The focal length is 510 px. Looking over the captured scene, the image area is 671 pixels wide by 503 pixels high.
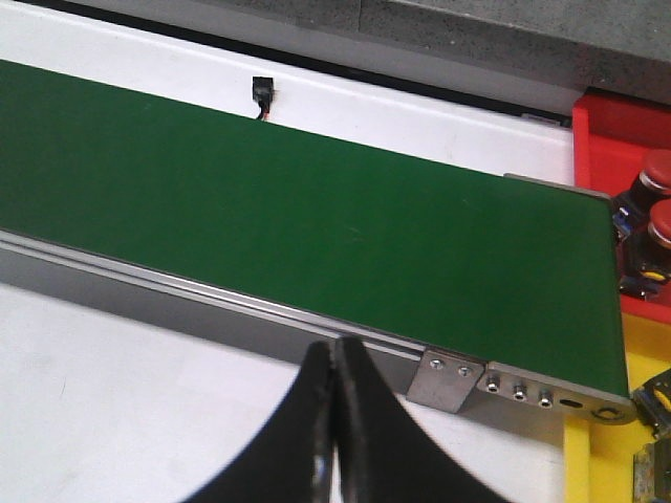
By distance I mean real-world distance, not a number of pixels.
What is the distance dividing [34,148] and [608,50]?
459mm

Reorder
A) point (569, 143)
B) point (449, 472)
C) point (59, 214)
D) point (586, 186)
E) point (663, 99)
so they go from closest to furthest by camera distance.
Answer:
point (449, 472) → point (59, 214) → point (586, 186) → point (663, 99) → point (569, 143)

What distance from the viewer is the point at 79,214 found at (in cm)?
32.5

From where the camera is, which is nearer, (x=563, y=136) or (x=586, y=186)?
(x=586, y=186)

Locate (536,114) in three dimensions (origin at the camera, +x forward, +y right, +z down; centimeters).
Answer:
(52.9, 20.8, -12.7)

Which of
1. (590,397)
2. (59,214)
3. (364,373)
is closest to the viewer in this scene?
(364,373)

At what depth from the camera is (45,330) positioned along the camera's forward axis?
1.151 feet

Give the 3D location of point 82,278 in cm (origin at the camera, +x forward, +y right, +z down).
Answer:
(33.1, -15.9, 2.5)

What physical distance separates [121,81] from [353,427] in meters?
0.527

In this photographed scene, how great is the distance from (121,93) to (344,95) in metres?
0.221

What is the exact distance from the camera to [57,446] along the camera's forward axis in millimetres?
305

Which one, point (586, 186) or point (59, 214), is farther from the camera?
point (586, 186)

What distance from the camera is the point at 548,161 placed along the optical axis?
48.9 centimetres

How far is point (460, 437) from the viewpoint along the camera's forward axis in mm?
324

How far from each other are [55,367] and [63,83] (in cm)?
21.7

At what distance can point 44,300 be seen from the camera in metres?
0.365

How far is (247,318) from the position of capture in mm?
311

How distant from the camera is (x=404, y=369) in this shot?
30.9 centimetres

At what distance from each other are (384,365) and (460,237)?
3.77 inches

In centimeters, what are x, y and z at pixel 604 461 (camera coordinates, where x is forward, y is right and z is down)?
(31.8, 16.6, 13.6)

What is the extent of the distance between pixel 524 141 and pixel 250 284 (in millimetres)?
332

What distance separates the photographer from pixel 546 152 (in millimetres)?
497

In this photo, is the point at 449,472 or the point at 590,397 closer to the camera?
the point at 449,472
